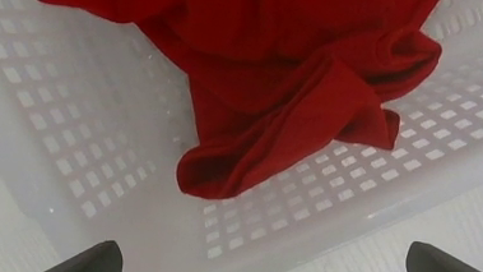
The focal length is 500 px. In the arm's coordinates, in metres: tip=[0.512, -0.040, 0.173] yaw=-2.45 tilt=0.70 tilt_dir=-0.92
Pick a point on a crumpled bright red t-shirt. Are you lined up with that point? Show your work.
Crumpled bright red t-shirt: pixel (237, 0)
Going straight down, the gripper lands at: (254, 195)
Gap right in the picture ≈ -0.007 m
Gap up in the picture ≈ 0.093 m
Picture right, in the arm's axes = (cos(yaw), sin(yaw)) = (cos(-2.45), sin(-2.45)) = (-0.770, -0.638)
Picture up, in the arm's axes = (-sin(yaw), cos(yaw)) = (0.638, -0.770)
Move = gap right * picture right + gap up * picture up = -0.007 * (-0.770, -0.638) + 0.093 * (0.638, -0.770) = (0.065, -0.067) m
Target = tip + move = (0.512, -0.040) + (0.065, -0.067) = (0.577, -0.107) m
Distance to move = sqrt(0.065^2 + (-0.067)^2) = 0.093 m
Lined up (within 0.02 m)? 0.093 >= 0.02, so no
